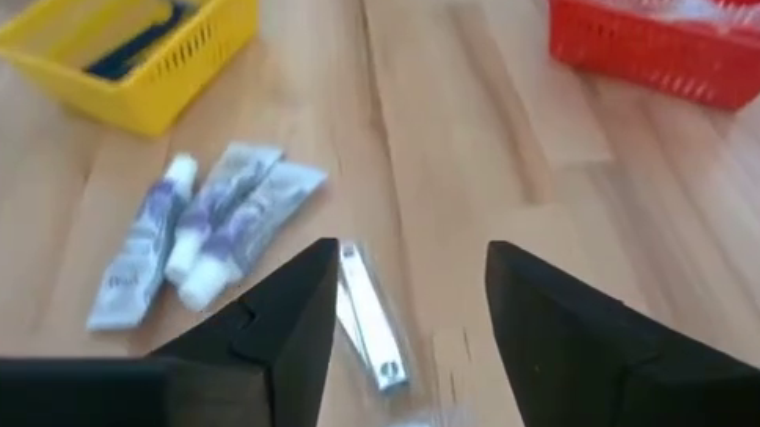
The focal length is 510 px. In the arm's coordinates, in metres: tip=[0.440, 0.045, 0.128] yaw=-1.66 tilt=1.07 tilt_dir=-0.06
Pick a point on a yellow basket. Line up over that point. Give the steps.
Yellow basket: at (112, 2)
Going straight down, the gripper lands at: (414, 424)
Gap right in the picture ≈ -0.211 m
Gap up in the picture ≈ 0.279 m
Picture right, in the arm's axes = (cos(yaw), sin(yaw)) = (cos(-1.66), sin(-1.66)) = (-0.089, -0.996)
Picture up, in the arm's axes = (-sin(yaw), cos(yaw)) = (0.996, -0.089)
Move = gap right × picture right + gap up × picture up = -0.211 × (-0.089, -0.996) + 0.279 × (0.996, -0.089) = (0.297, 0.185) m
New position = tip + move = (0.440, 0.045) + (0.297, 0.185) = (0.737, 0.230) m
Length of the move = √(0.297² + 0.185²) = 0.350 m
Lined up already (within 0.02 m)? 0.350 ≥ 0.02, so no
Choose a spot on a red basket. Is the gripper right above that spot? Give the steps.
Red basket: at (704, 65)
Going straight down, the gripper lands at: (414, 424)
Gap right in the picture ≈ 0.184 m
Gap up in the picture ≈ 0.193 m
Picture right, in the arm's axes = (cos(yaw), sin(yaw)) = (cos(-1.66), sin(-1.66)) = (-0.089, -0.996)
Picture up, in the arm's axes = (-sin(yaw), cos(yaw)) = (0.996, -0.089)
Move = gap right × picture right + gap up × picture up = 0.184 × (-0.089, -0.996) + 0.193 × (0.996, -0.089) = (0.176, -0.200) m
New position = tip + move = (0.440, 0.045) + (0.176, -0.200) = (0.616, -0.155) m
Length of the move = √(0.176² + (-0.200)²) = 0.266 m
Lined up (within 0.02 m)? 0.266 ≥ 0.02, so no
